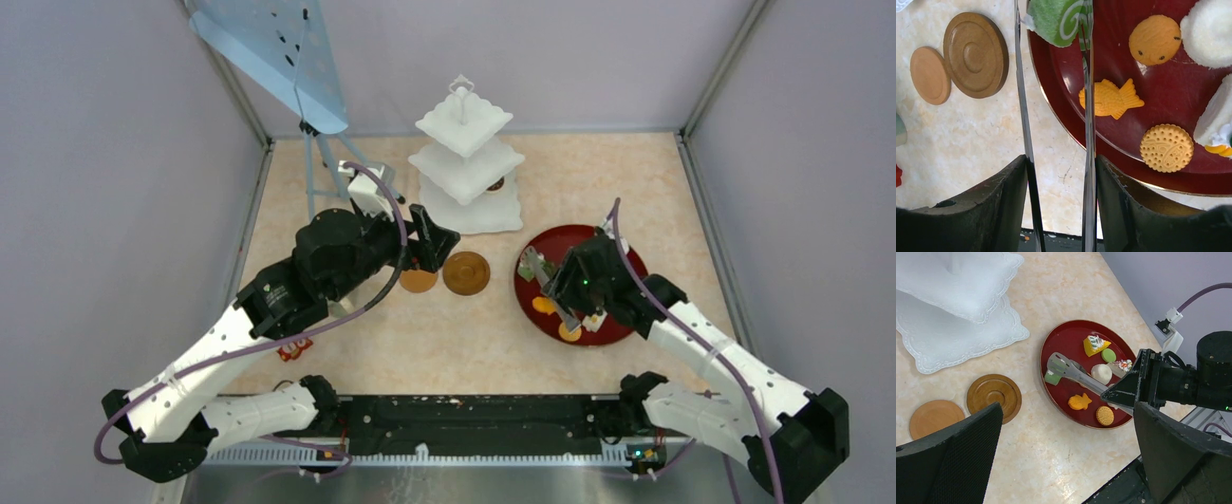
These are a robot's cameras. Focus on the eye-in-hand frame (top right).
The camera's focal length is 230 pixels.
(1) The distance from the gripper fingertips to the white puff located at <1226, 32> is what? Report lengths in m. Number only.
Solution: 0.144
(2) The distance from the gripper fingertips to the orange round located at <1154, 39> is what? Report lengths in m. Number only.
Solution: 0.135
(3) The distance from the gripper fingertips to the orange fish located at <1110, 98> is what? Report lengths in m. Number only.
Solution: 0.099
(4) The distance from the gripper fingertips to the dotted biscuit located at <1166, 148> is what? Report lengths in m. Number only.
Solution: 0.118
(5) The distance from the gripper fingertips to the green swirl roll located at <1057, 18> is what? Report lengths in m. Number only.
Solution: 0.098
